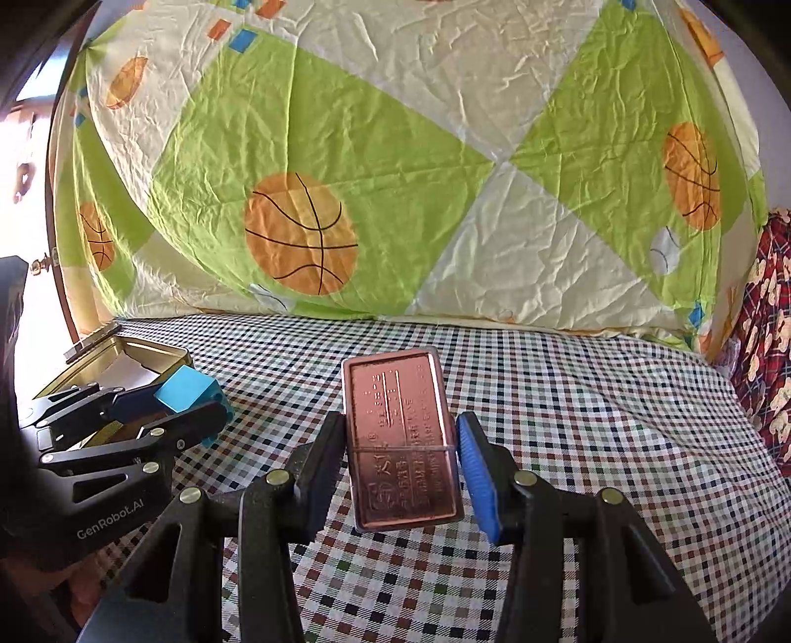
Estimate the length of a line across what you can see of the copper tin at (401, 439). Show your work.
Real size ≈ 4.1 cm
Opposite edges: (347, 445), (455, 434)
Size in pixels = sqrt((455 - 347)^2 + (445 - 434)^2) = 109 px
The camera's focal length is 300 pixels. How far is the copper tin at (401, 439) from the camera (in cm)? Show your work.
Distance = focal length * real size / size in pixels = 300 * 4.1 / 109 = 11.3 cm
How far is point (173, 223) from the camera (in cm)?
34.7
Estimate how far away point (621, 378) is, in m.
0.26
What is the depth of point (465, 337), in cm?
36.2
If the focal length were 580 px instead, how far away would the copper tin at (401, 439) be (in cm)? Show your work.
Distance = focal length * real size / size in pixels = 580 * 4.1 / 109 = 21.8 cm
